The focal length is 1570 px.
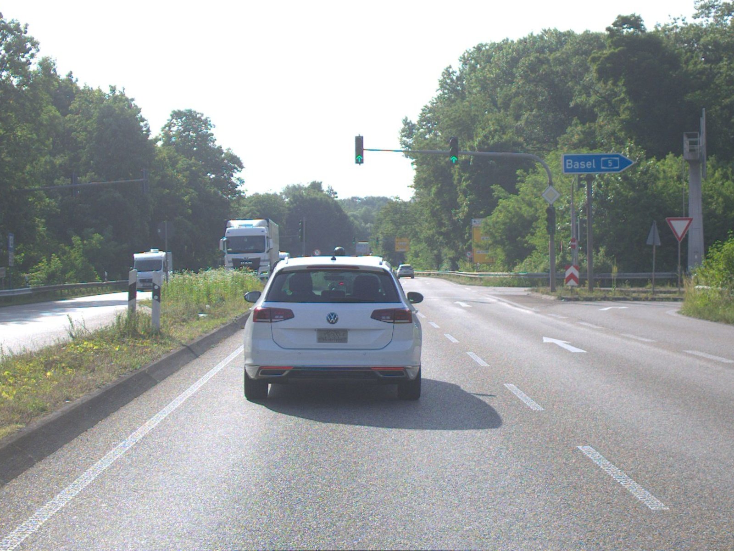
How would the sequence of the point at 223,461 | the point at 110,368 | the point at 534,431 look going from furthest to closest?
the point at 110,368 > the point at 534,431 > the point at 223,461

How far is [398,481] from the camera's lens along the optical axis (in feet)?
34.2

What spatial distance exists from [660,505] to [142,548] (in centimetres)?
329

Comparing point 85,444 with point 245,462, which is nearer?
point 245,462

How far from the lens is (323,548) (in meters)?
8.14

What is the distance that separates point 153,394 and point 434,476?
6419 millimetres

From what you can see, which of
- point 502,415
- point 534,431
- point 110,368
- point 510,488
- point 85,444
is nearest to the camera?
point 510,488

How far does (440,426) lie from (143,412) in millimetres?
2936

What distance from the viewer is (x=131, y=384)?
16.4 m

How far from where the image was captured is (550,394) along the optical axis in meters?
17.3

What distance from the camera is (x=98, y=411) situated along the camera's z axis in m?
13.9

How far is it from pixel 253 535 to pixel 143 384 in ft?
27.2

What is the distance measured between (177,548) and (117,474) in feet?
9.21

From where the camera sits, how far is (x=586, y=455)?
39.2 feet

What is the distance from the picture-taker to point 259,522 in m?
8.91

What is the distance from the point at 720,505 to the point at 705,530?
3.01ft

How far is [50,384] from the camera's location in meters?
15.4

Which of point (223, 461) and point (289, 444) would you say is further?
point (289, 444)

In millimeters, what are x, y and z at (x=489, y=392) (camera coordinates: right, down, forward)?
(1354, 1280, 17403)

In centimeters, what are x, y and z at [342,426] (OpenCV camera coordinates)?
(-22, 133, 1393)

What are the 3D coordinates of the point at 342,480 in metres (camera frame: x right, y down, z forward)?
(-0.16, 1.36, 10.52)

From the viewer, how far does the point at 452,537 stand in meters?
8.55

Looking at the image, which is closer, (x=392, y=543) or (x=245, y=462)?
(x=392, y=543)
